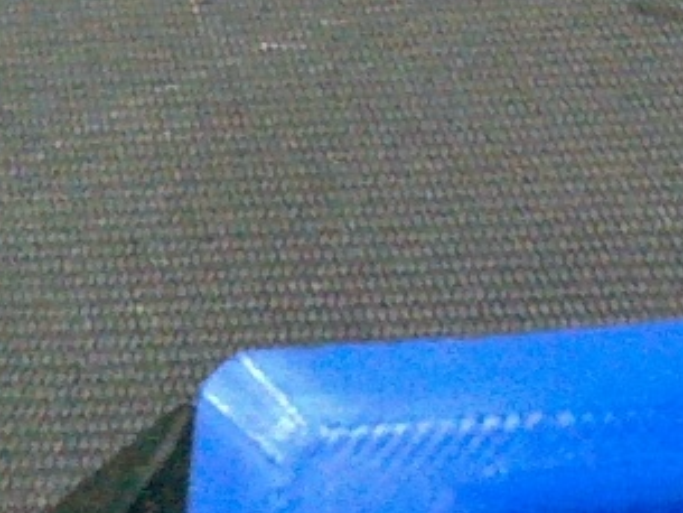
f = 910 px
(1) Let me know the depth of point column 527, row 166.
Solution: 13.6 cm
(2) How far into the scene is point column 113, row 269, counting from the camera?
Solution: 14.0 cm
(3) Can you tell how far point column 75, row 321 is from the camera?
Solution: 13.6 cm
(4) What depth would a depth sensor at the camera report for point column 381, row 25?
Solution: 15.6 cm
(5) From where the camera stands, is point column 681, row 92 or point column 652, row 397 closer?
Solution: point column 652, row 397
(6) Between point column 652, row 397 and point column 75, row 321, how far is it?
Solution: 9.7 cm
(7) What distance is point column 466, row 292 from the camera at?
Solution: 12.7 cm
